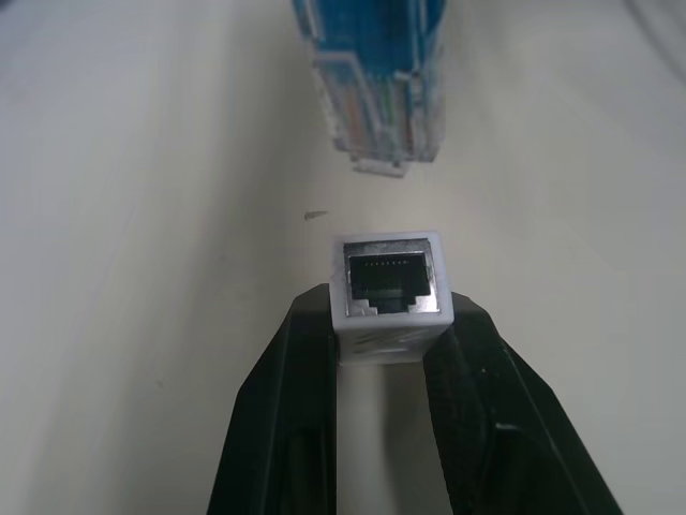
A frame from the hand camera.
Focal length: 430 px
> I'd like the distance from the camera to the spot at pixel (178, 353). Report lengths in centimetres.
10.6 centimetres.
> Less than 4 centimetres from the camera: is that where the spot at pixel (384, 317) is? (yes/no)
No.
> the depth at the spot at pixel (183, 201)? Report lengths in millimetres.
128 millimetres.
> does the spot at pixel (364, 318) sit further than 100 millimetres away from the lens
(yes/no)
No.
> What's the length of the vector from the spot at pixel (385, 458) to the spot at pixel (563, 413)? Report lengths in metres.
0.040 metres.
